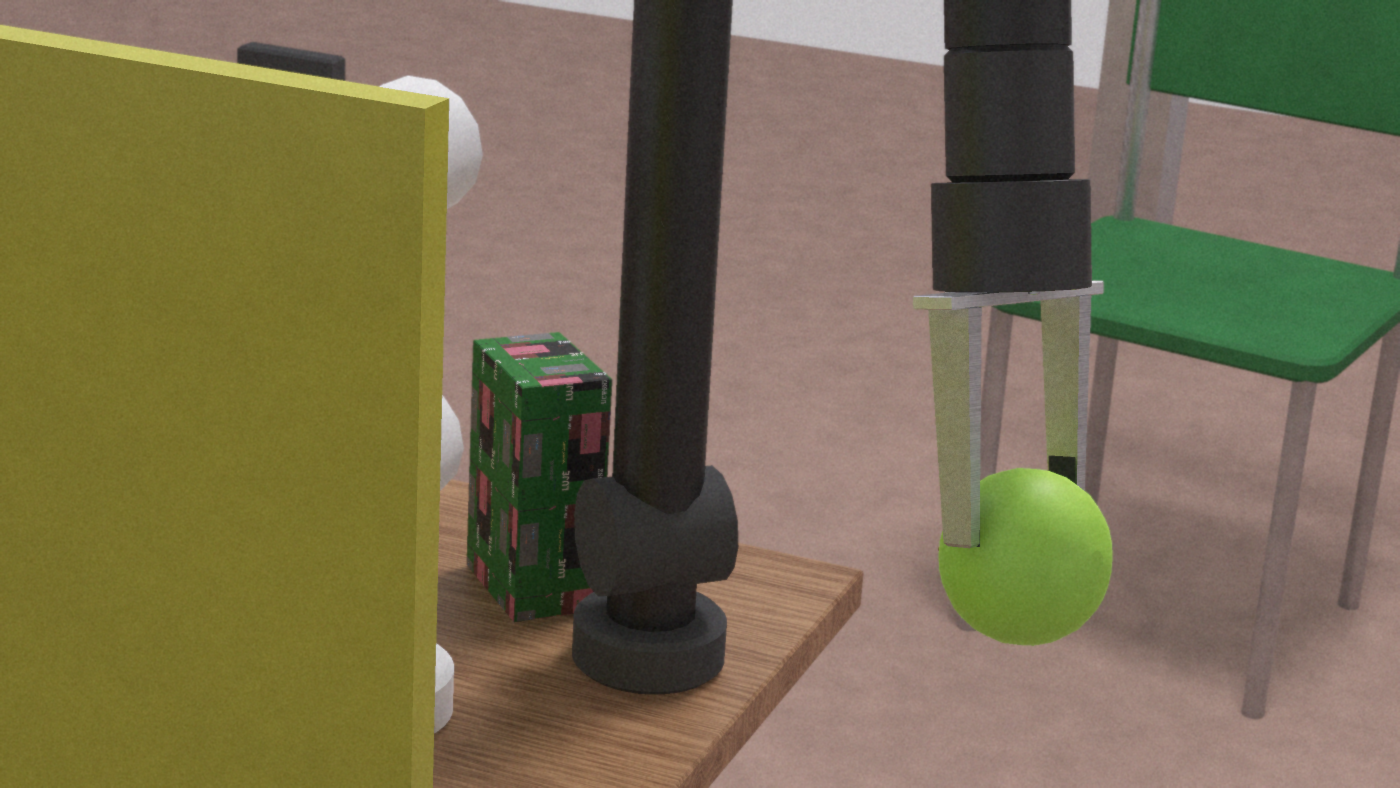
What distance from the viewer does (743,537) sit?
335.0 centimetres

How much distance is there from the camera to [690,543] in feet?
4.89

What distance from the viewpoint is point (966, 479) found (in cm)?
107.4

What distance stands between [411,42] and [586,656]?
4.66 m

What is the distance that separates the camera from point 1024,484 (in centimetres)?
109.4

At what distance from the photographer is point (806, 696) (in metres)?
2.92

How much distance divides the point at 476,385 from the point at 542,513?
0.10 metres

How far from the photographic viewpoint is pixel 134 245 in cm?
100.7

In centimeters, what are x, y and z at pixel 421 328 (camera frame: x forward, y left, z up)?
(96.7, 11.0, 2.6)

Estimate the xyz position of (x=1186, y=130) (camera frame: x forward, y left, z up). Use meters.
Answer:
(5.656, -1.124, 0.609)

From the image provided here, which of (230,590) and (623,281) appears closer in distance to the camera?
(230,590)

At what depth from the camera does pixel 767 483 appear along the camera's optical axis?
353.3cm

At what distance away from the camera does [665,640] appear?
4.928 ft

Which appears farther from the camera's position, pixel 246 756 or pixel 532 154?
pixel 532 154

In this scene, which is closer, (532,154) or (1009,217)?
(1009,217)

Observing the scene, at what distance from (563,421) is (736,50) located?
468.6cm

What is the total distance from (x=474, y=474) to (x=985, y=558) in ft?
2.02
